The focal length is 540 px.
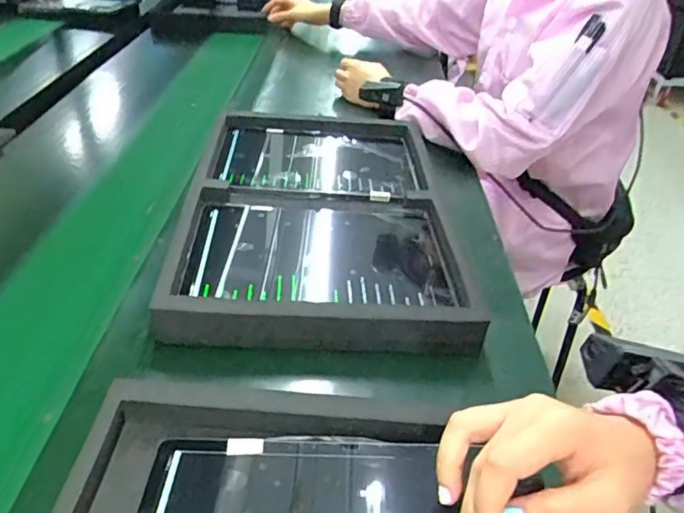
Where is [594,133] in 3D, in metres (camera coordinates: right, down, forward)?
(0.369, -0.181, 0.811)

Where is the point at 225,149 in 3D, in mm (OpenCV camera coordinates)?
(-154, -141, 711)

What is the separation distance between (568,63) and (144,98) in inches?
40.63

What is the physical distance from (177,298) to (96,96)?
3.541 feet

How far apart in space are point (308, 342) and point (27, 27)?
1.11m

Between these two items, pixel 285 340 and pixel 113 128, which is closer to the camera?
pixel 285 340

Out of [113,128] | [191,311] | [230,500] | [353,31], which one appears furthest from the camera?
[113,128]

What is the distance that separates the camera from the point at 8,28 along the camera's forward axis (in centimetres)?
114.8

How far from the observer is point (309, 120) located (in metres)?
0.77

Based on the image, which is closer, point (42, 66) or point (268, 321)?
point (268, 321)

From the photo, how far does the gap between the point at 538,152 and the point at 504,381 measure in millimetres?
393

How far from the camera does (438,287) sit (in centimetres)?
51.3

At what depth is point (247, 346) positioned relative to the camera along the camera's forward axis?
466 mm

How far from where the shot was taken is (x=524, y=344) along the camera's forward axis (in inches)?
18.40

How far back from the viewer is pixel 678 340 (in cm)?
142.2

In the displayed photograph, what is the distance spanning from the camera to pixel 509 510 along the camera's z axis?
0.27 m

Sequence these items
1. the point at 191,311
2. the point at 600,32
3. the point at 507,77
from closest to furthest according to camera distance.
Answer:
the point at 191,311
the point at 600,32
the point at 507,77

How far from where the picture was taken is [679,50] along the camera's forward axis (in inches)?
78.22

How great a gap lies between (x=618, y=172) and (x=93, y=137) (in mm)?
1213

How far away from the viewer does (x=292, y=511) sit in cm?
33.2

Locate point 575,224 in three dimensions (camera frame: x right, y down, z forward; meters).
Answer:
(0.393, -0.054, 0.935)

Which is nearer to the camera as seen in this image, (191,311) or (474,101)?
(191,311)

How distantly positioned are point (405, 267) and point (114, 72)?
108.0 centimetres
